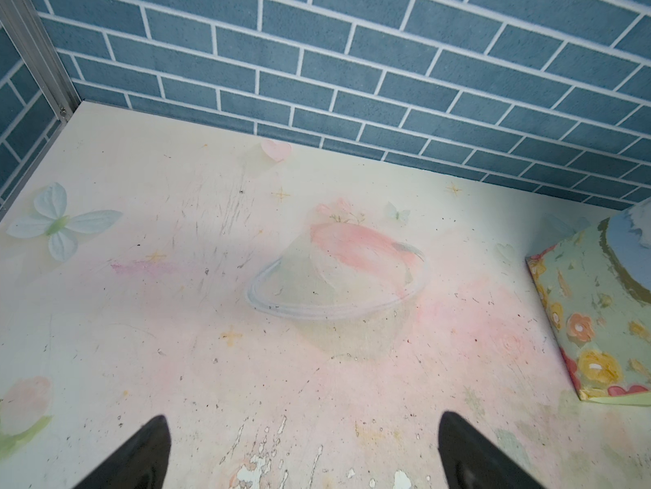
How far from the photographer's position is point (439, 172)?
55.4 cm

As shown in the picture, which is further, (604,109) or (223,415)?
(604,109)

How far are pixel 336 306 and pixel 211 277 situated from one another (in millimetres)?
163

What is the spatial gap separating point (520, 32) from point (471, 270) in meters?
0.302

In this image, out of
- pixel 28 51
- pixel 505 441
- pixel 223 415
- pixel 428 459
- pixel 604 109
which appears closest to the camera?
pixel 223 415

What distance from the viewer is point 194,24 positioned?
37.8cm

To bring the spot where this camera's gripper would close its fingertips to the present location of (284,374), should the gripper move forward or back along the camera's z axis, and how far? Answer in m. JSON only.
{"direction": "forward", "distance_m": 0.206}

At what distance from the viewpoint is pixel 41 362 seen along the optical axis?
243mm

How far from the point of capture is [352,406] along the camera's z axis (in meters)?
0.298

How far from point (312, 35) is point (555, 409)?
22.20 inches

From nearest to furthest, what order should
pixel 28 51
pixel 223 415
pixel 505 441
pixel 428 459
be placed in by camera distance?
pixel 223 415 < pixel 428 459 < pixel 505 441 < pixel 28 51

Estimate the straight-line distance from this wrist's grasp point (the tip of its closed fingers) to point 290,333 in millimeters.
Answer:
239

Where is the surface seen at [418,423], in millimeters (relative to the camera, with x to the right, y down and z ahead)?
(106, 192, 309)

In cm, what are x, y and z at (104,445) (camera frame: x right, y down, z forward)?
(-20.6, 17.3, 22.3)

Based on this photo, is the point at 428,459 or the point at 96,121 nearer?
the point at 428,459

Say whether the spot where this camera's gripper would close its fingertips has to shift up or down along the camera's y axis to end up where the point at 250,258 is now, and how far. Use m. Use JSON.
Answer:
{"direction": "up", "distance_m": 0.039}

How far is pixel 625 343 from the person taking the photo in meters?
0.344

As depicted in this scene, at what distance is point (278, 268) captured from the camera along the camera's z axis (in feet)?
1.189

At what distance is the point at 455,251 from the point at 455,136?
0.194 m

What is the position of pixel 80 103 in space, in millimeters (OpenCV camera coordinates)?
(-394, -210, 424)

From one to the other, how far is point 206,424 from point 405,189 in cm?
44.4

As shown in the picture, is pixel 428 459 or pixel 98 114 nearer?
pixel 428 459

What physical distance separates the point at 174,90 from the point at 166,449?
0.501 meters

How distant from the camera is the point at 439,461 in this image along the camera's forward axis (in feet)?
0.963

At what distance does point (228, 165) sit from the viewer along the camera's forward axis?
43.4 centimetres

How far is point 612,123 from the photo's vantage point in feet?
1.669

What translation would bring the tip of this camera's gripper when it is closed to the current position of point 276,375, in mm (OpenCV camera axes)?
(-47, 80, 204)
